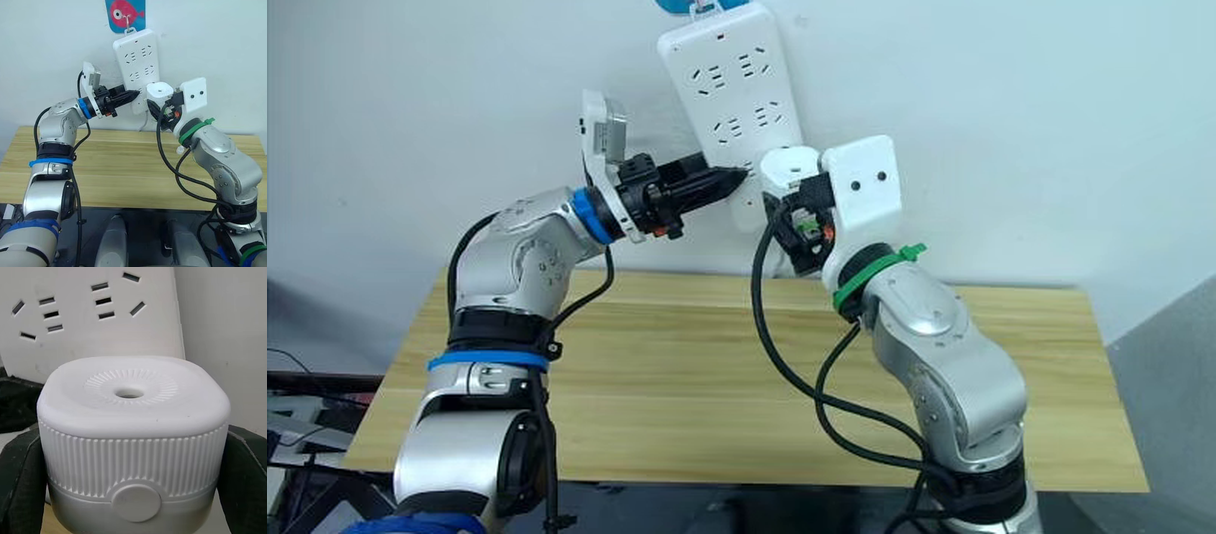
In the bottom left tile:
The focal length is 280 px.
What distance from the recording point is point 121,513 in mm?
74

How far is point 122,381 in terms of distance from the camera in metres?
0.10

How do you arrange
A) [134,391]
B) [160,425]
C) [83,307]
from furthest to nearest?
[83,307] → [134,391] → [160,425]

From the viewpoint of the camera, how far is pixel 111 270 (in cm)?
11.6

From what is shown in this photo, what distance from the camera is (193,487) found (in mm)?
76

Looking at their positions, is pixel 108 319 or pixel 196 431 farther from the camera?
pixel 108 319

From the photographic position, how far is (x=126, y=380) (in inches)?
3.77

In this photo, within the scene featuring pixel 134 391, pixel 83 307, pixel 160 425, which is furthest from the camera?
pixel 83 307

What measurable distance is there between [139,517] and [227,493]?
1.12 inches

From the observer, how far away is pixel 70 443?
69 mm

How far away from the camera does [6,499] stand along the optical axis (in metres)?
0.06

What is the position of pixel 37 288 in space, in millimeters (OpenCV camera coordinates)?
(-42, -49, 119)

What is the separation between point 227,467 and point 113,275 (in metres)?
0.09

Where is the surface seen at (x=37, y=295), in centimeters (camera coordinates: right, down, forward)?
(-4.2, -4.6, 12.1)

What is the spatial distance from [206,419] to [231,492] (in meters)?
0.03

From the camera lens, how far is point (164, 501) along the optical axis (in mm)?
76

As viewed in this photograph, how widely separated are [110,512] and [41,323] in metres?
0.09

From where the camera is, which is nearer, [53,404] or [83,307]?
[53,404]

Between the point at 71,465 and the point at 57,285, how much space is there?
83mm

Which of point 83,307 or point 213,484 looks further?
point 83,307

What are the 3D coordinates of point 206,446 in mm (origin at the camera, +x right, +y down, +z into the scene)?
(18, 12, 73)

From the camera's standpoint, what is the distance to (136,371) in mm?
104
